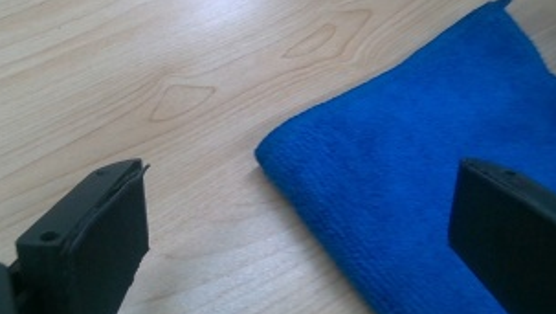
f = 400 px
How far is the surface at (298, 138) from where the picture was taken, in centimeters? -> 14.1 cm.
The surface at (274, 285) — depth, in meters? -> 0.132 m, roughly.
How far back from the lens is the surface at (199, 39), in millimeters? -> That's 186 mm.
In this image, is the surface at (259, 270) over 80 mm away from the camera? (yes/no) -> yes
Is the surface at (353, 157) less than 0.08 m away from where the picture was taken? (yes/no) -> no
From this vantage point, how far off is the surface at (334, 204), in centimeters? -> The depth is 13.6 cm.
